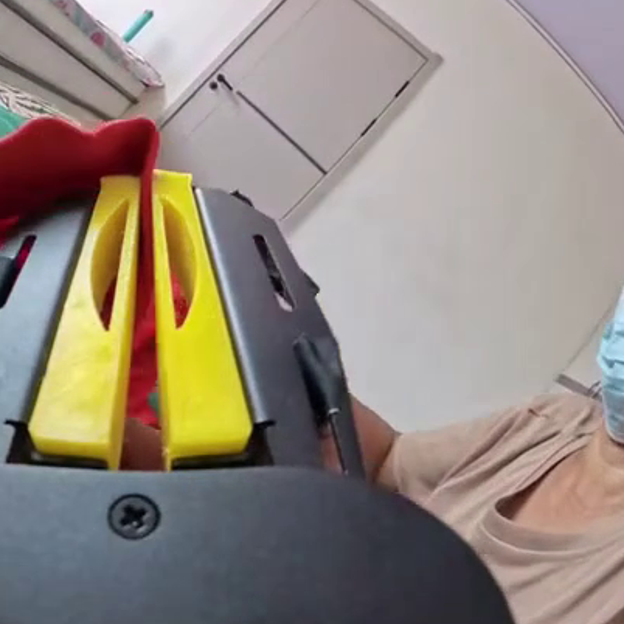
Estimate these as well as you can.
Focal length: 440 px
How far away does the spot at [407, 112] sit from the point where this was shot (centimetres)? 280.3 centimetres
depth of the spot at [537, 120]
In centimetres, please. 290.3 centimetres
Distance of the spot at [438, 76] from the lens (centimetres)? 278.4 centimetres
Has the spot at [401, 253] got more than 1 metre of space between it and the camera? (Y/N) Y
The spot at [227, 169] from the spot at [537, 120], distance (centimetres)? 229.4 centimetres
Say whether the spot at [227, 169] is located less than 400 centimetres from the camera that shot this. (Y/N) Y
